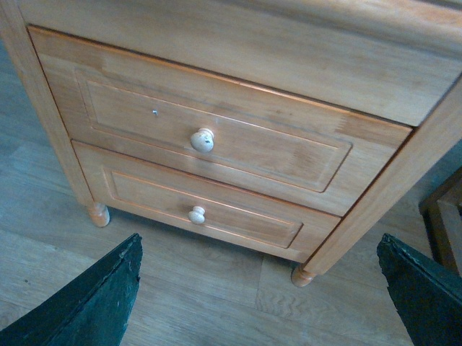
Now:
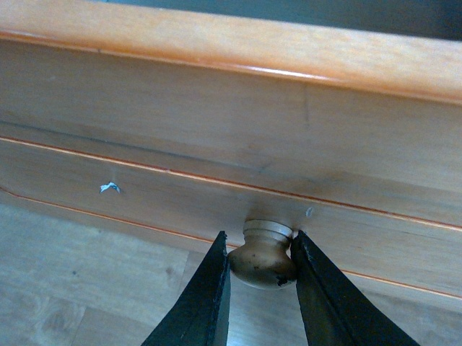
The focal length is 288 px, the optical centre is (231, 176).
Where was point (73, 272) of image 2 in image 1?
[26, 281]
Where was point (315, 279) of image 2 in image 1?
on the gripper
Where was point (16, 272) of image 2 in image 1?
out of view
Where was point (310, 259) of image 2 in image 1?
on the gripper
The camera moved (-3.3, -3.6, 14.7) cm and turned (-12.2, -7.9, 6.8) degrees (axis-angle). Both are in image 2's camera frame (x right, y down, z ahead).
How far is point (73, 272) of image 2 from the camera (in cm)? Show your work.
Same point in image 1: (26, 281)
Lens distortion: small
Without the rotation = (26, 281) rotated by (12.2, 7.9, -6.8) degrees = (98, 228)
Disparity in y = 228 − 272 = -44 px
Pixels from centre = 228 − 176 = 52 px
Depth = (focal length × move down − pixels from centre × move ahead) / disparity = (288 × (-3.6) − 52 × 14.7) / (-44) = (-1036.8 − 764.4) / (-44) = -1801.2 / (-44) = 40.9 cm
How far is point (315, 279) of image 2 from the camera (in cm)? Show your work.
Same point in image 1: it moves with the camera, so can't triangulate
Estimated depth ≈ 7.4 cm
